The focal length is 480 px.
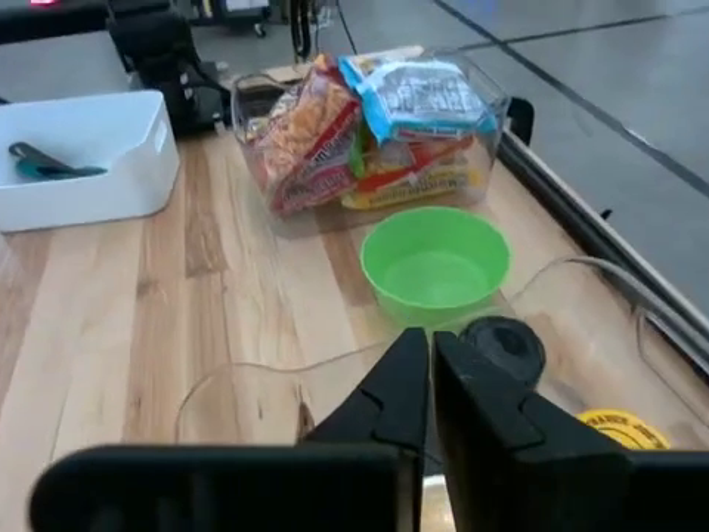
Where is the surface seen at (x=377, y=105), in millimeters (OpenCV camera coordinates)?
(20, -136, 408)

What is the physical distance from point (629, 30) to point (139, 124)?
3.66 metres

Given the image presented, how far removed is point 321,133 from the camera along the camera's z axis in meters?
0.42

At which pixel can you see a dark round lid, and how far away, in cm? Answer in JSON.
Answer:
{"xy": [504, 348], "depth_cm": 23.6}

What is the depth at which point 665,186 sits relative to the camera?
1.90 meters

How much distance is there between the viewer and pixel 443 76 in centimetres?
43.2

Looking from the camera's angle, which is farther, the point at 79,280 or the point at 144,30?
the point at 144,30

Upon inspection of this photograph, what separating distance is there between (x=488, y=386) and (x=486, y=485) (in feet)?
0.05

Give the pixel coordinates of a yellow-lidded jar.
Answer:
(622, 430)

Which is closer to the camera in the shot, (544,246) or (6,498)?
(6,498)

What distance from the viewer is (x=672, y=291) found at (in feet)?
1.22

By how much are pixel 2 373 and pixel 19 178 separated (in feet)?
0.92

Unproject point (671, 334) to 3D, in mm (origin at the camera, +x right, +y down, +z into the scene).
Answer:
(243, 53, 351)

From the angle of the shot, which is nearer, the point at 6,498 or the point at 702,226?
the point at 6,498

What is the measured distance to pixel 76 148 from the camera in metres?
0.58

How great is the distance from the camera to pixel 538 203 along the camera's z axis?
0.49 m

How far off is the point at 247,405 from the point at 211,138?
41.6cm

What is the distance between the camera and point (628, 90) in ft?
8.32

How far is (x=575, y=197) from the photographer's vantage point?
1.525 ft
